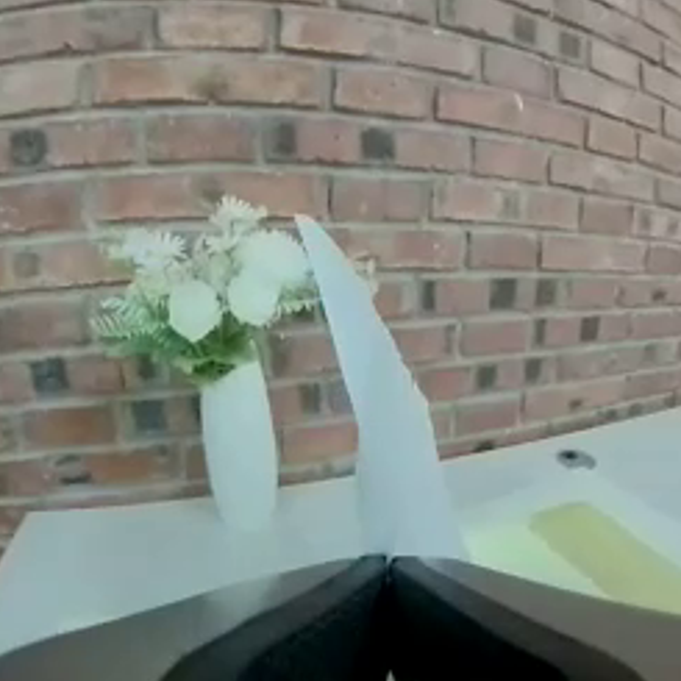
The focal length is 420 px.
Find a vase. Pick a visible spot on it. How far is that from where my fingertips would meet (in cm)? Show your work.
Where the fingertips would meet: pixel (403, 546), depth: about 11.0 cm
Vase: pixel (237, 401), depth: about 38.2 cm
Forward = object depth - fingertip depth = 38.2 - 11.0 = 27.2 cm
Right of the fingertips: about -13.7 cm
Down from the fingertips: about -0.8 cm
Distance = sqrt(forward^2 + right^2 + down^2) = sqrt(27.2^2 + (-13.7)^2 + (-0.8)^2) = 30.5 cm
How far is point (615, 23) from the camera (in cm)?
47.6
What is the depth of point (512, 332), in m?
0.567
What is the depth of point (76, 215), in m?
0.349
